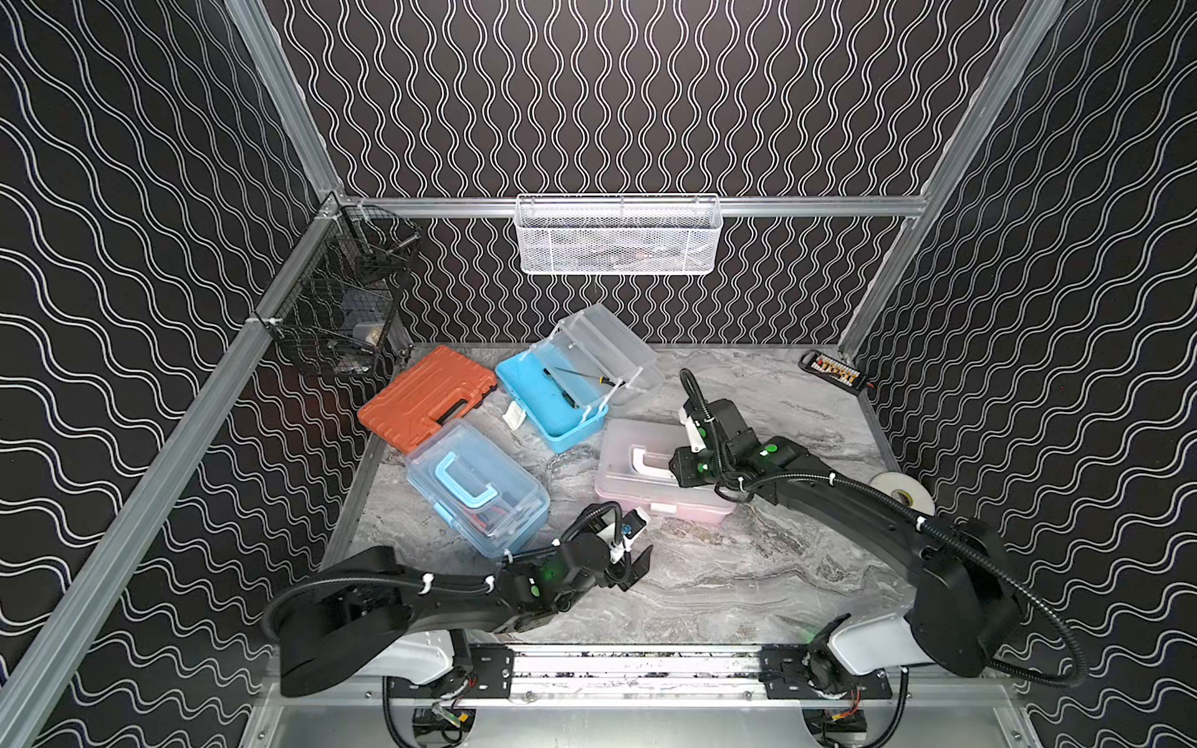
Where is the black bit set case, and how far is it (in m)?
(826, 367), 1.164 m
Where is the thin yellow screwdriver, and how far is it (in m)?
(602, 380), 1.042 m
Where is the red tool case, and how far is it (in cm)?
(452, 384), 107.8 cm
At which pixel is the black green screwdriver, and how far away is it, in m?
(550, 374), 1.060 m
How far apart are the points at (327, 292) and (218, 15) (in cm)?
43.7
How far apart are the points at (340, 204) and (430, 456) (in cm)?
52.9
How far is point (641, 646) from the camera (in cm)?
79.3
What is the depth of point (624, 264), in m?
0.92
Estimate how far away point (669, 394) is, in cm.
113.2
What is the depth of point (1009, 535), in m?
0.76
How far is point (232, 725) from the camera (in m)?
0.69
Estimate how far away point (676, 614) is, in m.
0.82
